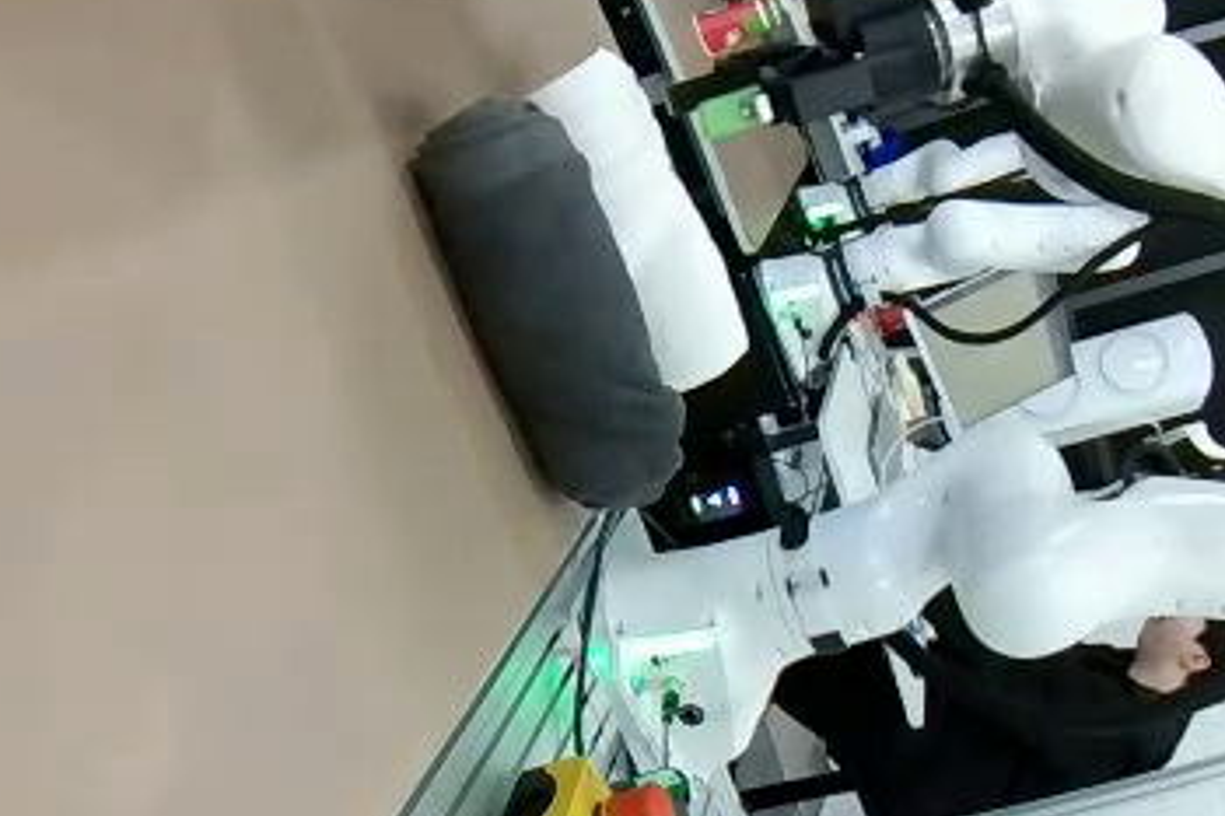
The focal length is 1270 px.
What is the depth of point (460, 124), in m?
0.58
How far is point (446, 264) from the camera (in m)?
0.61
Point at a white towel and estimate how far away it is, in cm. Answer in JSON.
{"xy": [652, 215], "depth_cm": 73.9}
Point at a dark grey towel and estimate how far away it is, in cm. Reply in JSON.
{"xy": [540, 295], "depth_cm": 58.8}
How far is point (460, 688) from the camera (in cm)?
51.2
